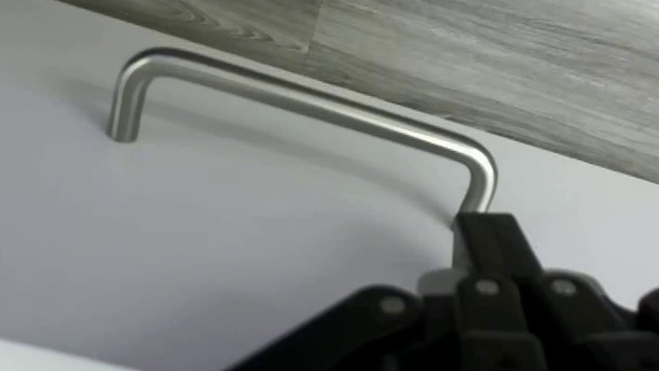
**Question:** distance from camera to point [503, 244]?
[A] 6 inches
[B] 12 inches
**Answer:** A

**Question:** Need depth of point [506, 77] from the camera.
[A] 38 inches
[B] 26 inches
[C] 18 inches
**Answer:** A

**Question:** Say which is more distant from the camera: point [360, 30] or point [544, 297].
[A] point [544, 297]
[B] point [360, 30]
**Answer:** B

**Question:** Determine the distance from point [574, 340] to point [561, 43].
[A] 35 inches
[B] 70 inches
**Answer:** A

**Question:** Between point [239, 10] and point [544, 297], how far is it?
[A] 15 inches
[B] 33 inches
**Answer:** B

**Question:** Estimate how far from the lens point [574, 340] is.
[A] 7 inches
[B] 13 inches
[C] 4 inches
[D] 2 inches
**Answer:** C

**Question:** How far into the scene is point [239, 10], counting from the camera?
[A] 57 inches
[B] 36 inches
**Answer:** B

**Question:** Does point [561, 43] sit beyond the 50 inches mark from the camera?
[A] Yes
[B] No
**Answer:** B

